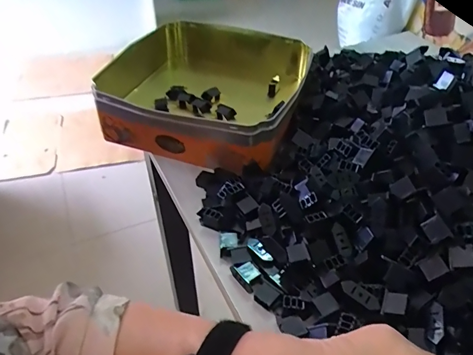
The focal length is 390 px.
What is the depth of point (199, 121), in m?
0.494
